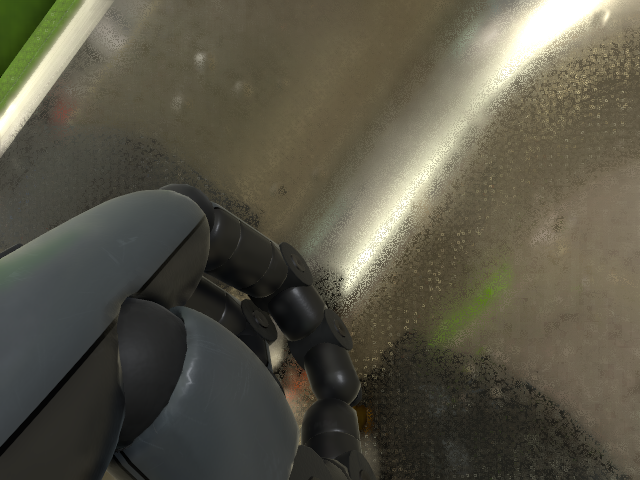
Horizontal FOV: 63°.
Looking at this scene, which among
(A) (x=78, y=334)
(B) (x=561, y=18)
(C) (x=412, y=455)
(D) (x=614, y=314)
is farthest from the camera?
(B) (x=561, y=18)

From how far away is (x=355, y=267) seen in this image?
0.678 feet

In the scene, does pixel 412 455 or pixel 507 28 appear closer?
pixel 412 455

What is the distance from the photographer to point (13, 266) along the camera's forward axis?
7.9 cm

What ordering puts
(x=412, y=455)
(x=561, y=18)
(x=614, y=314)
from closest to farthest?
1. (x=614, y=314)
2. (x=412, y=455)
3. (x=561, y=18)

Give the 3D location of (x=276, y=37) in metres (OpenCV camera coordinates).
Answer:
(-0.015, -0.072, 0.185)

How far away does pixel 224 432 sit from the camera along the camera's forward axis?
8.5cm

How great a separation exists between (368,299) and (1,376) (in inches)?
5.90

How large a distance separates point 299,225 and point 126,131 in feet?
0.238

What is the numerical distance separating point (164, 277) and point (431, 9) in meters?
0.158

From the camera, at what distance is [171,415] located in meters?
0.081

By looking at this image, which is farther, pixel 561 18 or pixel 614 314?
pixel 561 18

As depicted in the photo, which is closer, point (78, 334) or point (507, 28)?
point (78, 334)

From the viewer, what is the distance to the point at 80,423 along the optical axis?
0.066 metres

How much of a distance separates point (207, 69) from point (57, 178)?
61 millimetres

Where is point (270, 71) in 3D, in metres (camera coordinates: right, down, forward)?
(-0.018, -0.060, 0.187)

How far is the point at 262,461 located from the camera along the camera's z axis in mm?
90

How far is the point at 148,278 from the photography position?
0.093m

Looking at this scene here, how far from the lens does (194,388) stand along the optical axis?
0.272 feet

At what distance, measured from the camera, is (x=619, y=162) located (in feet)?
0.518

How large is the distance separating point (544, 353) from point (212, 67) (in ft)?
0.456

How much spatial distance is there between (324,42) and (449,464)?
148mm

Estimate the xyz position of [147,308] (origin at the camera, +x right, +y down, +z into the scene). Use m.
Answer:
(-0.029, 0.011, 0.087)
